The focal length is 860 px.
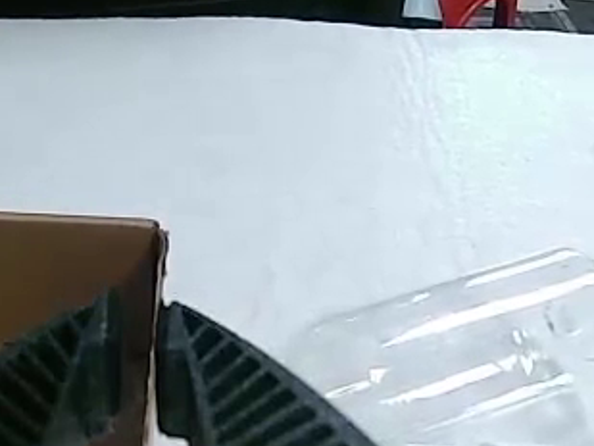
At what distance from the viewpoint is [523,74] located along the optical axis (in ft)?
1.378

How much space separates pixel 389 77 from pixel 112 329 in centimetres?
29.5

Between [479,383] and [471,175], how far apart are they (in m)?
0.107

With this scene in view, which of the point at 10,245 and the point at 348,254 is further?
the point at 348,254

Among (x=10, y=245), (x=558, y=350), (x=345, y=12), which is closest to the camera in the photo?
(x=10, y=245)

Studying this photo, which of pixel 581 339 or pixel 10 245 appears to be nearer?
pixel 10 245

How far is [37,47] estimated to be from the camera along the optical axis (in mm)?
414

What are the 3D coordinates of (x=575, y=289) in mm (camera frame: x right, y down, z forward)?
(93, 22, 309)

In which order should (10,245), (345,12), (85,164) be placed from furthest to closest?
(345,12) > (85,164) > (10,245)

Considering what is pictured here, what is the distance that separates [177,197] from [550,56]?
209 mm

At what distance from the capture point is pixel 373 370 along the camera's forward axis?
273 millimetres

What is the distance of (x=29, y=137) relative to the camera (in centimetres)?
35.7

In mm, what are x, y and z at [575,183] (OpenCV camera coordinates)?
(108, -16, 356)

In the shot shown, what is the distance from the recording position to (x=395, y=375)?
0.271 meters

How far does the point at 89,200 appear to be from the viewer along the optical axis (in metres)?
0.326

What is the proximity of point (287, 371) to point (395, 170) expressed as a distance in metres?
0.240

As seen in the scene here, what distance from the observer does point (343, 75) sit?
410 mm

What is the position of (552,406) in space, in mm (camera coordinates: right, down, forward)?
(74, 54, 268)

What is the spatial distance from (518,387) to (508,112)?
158 mm

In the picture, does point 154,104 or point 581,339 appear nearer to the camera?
point 581,339

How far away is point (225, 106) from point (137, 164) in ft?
0.186

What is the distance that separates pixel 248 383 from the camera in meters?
0.119

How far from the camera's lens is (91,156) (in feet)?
1.142
